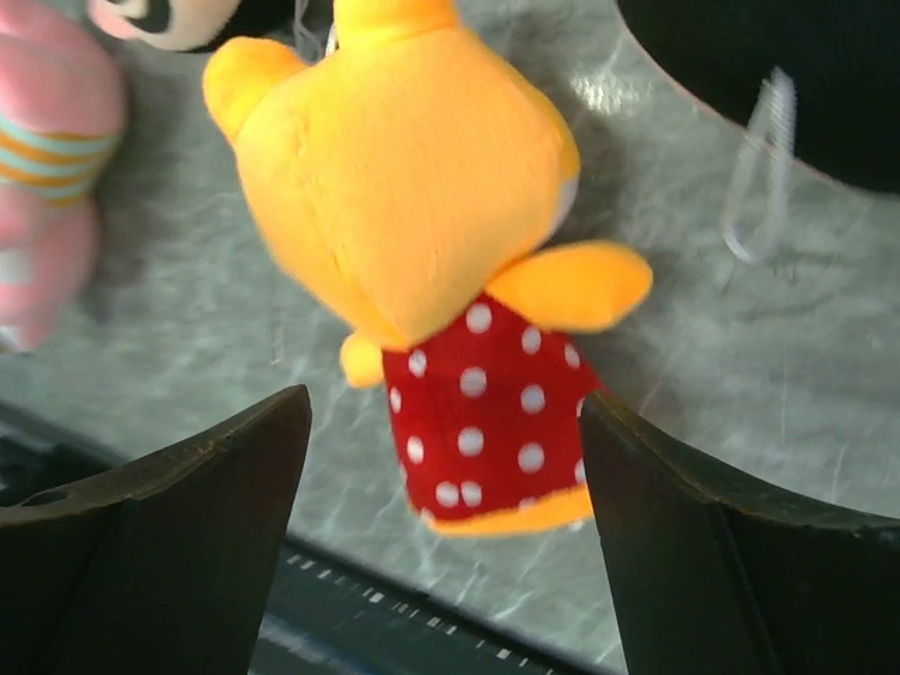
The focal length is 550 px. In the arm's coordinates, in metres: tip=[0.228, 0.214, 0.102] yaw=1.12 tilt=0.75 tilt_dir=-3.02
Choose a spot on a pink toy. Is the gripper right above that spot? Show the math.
Pink toy: at (61, 83)
Spot straight below the gripper: (482, 374)
Gap right in the image ≈ -0.220 m
Gap up in the image ≈ 0.103 m
Image right, in the arm's axes = (cos(yaw), sin(yaw)) = (cos(1.12), sin(1.12)) = (0.436, 0.900)
Image up, in the arm's axes = (-sin(yaw), cos(yaw)) = (-0.900, 0.436)
Move = gap right × image right + gap up × image up = -0.220 × (0.436, 0.900) + 0.103 × (-0.900, 0.436) = (-0.189, -0.153) m
Goal = tip + move = (0.228, 0.214) + (-0.189, -0.153) = (0.039, 0.061) m
Distance to move = √((-0.189)² + (-0.153)²) = 0.243 m
Lined up (within 0.02 m)? 0.243 ≥ 0.02, so no
